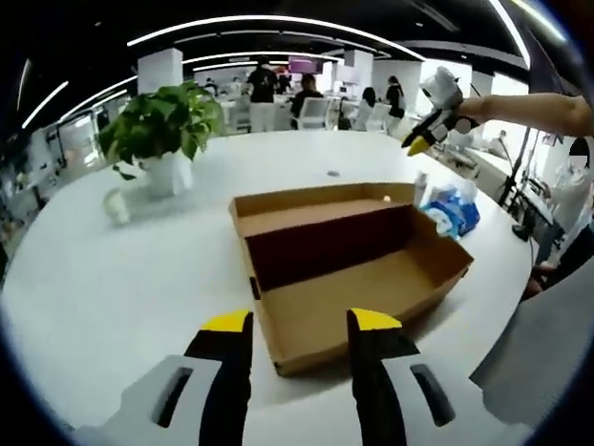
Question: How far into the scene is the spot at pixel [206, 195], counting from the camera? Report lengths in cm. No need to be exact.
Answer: Around 49 centimeters.

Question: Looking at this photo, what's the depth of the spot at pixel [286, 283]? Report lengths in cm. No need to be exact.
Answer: It's about 29 centimeters away.

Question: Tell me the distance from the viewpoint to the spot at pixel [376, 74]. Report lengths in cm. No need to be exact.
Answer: 507 centimeters, roughly.

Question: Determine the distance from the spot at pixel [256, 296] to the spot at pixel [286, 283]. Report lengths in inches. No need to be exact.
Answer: It comes to 4 inches.

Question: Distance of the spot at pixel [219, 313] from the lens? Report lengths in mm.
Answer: Depth: 247 millimeters.

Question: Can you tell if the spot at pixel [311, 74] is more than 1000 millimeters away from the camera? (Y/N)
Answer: Y

